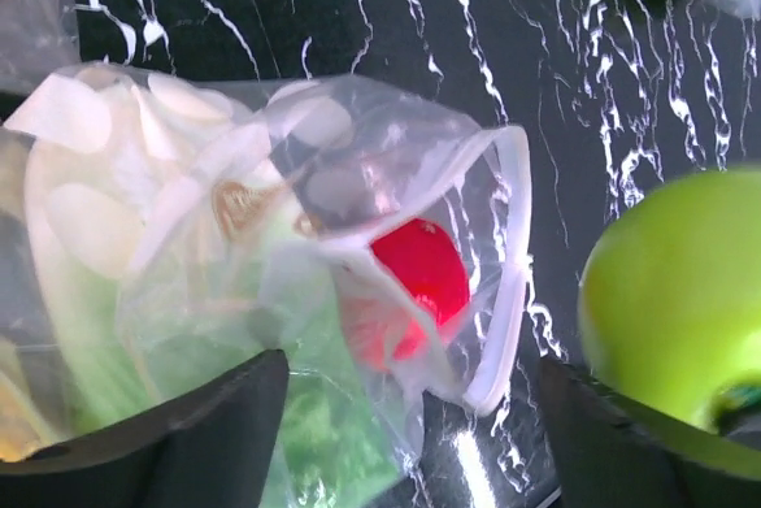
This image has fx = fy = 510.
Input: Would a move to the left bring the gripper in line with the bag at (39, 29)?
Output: yes
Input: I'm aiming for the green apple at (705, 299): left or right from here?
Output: I'm going with right.
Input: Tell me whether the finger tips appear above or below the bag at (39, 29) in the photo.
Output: The finger tips appear below the bag at (39, 29) in the photo.
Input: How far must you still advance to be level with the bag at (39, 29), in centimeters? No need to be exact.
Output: Estimated 12 centimeters.
